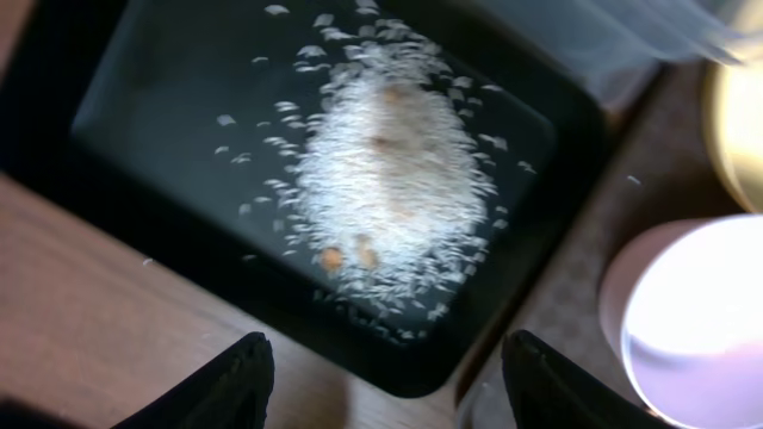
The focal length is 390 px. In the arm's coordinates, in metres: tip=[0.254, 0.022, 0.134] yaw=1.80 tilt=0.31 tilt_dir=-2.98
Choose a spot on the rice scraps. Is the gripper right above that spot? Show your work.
Rice scraps: pixel (394, 179)
Spot straight below the gripper: (377, 237)
Gap right in the picture ≈ 0.009 m
Gap up in the picture ≈ 0.036 m
Picture right, in the arm's axes = (cos(yaw), sin(yaw)) = (cos(1.80), sin(1.80)) = (-0.227, 0.974)
Picture up, in the arm's axes = (-sin(yaw), cos(yaw)) = (-0.974, -0.227)
Move = gap right × picture right + gap up × picture up = 0.009 × (-0.227, 0.974) + 0.036 × (-0.974, -0.227) = (-0.037, 0.001) m
Goal = tip + move = (0.254, 0.022) + (-0.037, 0.001) = (0.217, 0.023) m
Distance to move = √((-0.037)² + 0.001²) = 0.037 m
Lined up (within 0.02 m)? 0.037 ≥ 0.02, so no
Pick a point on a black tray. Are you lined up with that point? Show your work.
Black tray: pixel (156, 97)
Spot straight below the gripper: (377, 237)
Gap right in the picture ≈ -0.129 m
Gap up in the picture ≈ 0.081 m
Picture right, in the arm's axes = (cos(yaw), sin(yaw)) = (cos(1.80), sin(1.80)) = (-0.227, 0.974)
Picture up, in the arm's axes = (-sin(yaw), cos(yaw)) = (-0.974, -0.227)
Move = gap right × picture right + gap up × picture up = -0.129 × (-0.227, 0.974) + 0.081 × (-0.974, -0.227) = (-0.050, -0.144) m
Goal = tip + move = (0.254, 0.022) + (-0.050, -0.144) = (0.204, -0.122) m
Distance to move = √((-0.050)² + (-0.144)²) = 0.152 m
Lined up (within 0.02 m)? 0.152 ≥ 0.02, so no
